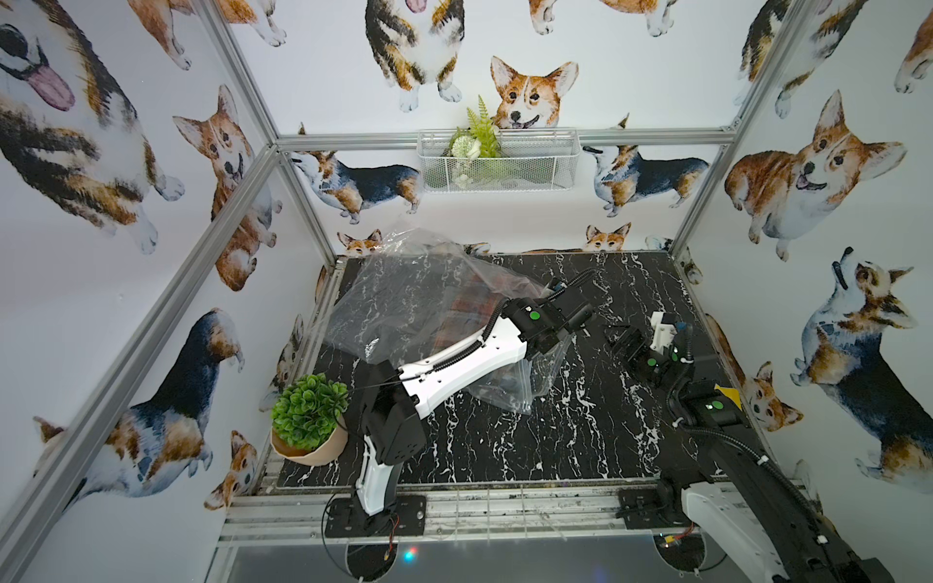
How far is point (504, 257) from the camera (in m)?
1.244
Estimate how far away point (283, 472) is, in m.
0.811
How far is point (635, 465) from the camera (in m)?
0.819
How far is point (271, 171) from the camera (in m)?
0.895
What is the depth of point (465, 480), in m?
0.800
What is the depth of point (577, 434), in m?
0.859
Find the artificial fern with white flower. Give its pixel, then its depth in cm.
(472, 150), 82.8 cm
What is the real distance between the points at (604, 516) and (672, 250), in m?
0.882
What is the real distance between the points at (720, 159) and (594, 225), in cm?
38.5
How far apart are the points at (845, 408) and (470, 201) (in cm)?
98.9
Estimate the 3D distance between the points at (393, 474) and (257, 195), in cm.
68.8
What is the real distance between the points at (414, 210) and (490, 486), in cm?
79.6
